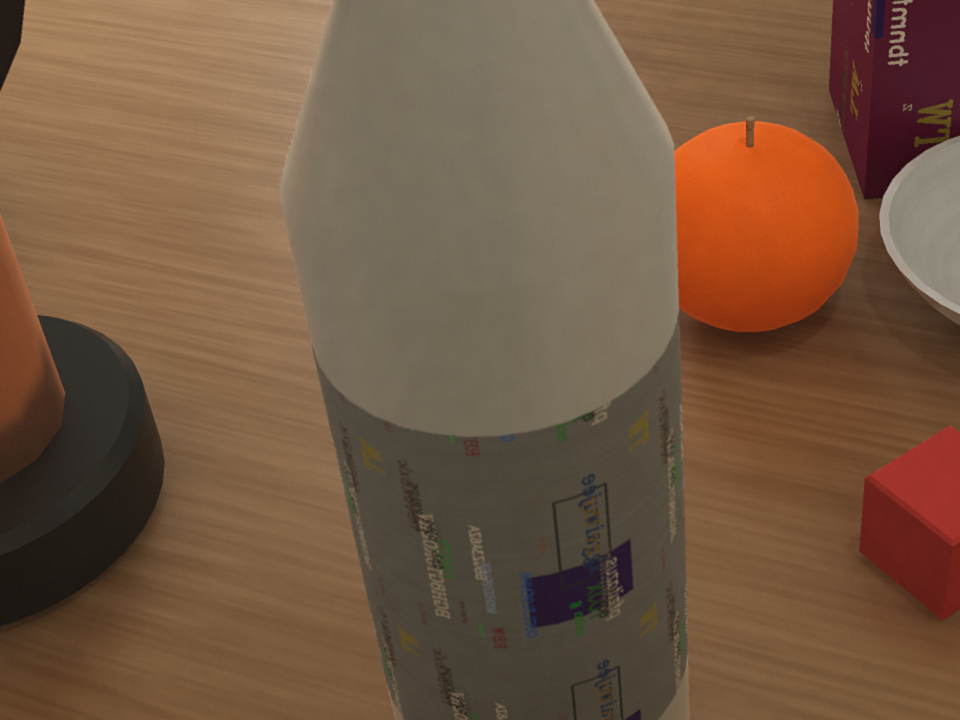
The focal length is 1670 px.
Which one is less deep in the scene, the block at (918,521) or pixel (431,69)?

pixel (431,69)

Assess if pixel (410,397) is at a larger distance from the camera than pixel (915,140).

no

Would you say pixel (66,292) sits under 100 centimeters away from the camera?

yes

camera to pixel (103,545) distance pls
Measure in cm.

49 centimeters

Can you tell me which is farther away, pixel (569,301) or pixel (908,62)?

pixel (908,62)

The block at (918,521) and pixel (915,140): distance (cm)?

19 centimeters

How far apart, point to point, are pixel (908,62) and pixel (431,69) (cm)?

33 centimeters

